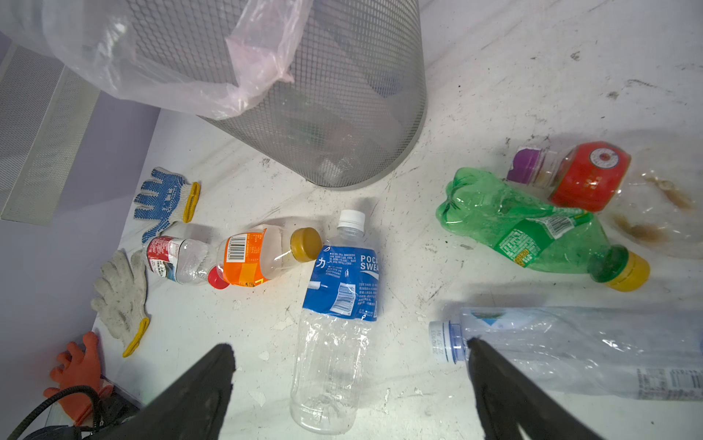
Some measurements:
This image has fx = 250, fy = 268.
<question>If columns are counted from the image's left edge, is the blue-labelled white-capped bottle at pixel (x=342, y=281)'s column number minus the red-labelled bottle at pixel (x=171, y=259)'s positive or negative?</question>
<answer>positive</answer>
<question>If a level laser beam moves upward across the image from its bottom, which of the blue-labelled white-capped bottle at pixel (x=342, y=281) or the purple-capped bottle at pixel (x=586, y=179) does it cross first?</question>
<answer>the blue-labelled white-capped bottle</answer>
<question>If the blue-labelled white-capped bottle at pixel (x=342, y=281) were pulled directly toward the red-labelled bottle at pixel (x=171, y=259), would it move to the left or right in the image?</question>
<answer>left</answer>
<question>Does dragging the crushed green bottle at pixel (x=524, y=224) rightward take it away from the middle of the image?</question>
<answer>yes</answer>
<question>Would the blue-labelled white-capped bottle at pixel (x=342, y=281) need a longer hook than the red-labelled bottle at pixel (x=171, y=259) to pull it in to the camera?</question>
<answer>no</answer>
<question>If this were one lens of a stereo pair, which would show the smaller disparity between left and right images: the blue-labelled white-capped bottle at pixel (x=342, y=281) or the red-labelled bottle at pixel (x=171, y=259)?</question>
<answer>the red-labelled bottle</answer>
